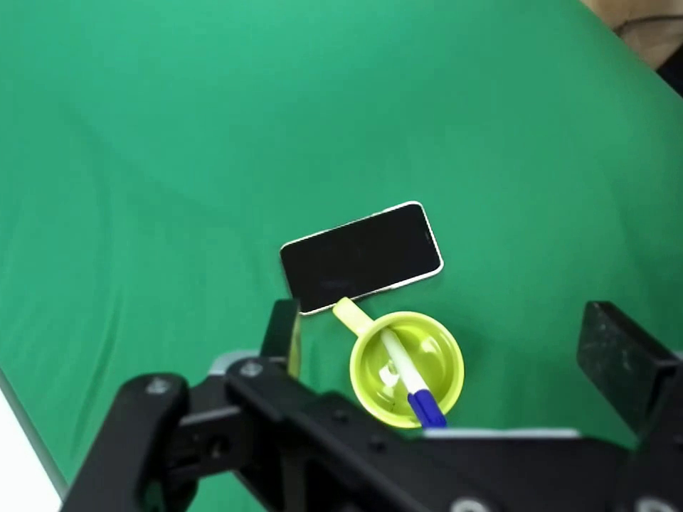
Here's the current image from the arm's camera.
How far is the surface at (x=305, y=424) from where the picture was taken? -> ~8.9 centimetres
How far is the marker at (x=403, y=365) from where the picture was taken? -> ~41.9 centimetres
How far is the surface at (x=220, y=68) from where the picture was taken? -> ~56.5 centimetres
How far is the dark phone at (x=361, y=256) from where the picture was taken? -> ~50.1 centimetres
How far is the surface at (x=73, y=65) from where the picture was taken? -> ~58.8 centimetres
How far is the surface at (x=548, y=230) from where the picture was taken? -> ~49.2 centimetres
